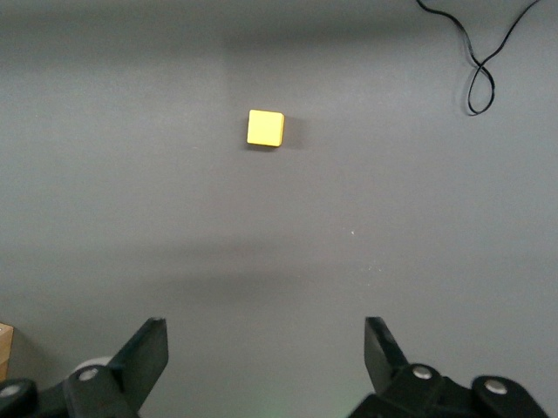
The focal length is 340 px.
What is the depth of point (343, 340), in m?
0.63
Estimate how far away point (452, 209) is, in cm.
57.0
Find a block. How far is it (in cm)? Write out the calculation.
Pixel: (264, 124)
Opposite edges: (248, 126), (282, 130)
Size in pixels = √((282 - 248)² + (130 - 126)²) = 34 px
Physical size ≈ 5.2 cm
Depth = focal length × physical size / size in pixels = 340 × 5.2 / 34 = 52.0 cm
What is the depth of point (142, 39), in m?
0.55
